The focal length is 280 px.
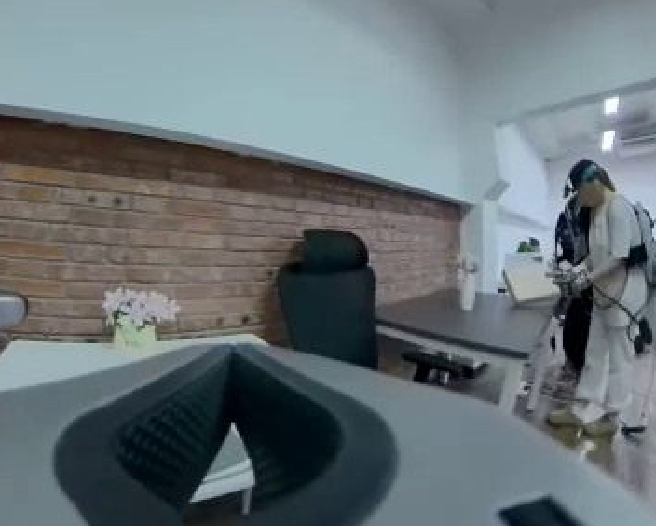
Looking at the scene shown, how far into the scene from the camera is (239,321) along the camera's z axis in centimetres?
107.9

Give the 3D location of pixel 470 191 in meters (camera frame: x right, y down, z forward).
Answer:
(1.219, -0.550, 2.362)

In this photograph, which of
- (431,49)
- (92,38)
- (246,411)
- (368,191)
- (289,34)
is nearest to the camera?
(246,411)

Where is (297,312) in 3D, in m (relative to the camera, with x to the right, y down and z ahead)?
(-0.114, 0.192, 1.112)

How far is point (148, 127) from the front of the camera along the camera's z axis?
2.130 ft

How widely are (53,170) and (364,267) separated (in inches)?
51.56

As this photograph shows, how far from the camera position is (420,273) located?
2.05 meters

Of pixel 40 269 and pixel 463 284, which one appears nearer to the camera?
pixel 40 269

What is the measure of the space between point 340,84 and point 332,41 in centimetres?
24.4

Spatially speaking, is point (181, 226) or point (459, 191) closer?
point (181, 226)

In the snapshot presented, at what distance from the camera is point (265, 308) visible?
1162mm

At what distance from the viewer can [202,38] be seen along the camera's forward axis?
711 millimetres

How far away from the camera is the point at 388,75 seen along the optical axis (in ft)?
4.91

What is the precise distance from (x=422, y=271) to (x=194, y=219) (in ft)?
5.33

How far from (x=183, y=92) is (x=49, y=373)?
35.38 inches

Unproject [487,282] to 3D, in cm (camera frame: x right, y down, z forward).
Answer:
(136.4, 19.7, 246.7)

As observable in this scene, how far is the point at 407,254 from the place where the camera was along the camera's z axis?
6.244 feet

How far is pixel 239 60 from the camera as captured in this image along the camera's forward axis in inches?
32.41

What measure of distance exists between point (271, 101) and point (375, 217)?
2.996 ft

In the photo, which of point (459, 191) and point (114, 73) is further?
point (459, 191)

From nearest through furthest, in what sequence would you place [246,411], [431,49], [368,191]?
[246,411], [368,191], [431,49]

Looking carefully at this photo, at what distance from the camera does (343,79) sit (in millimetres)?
1221

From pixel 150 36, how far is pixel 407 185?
1463 mm
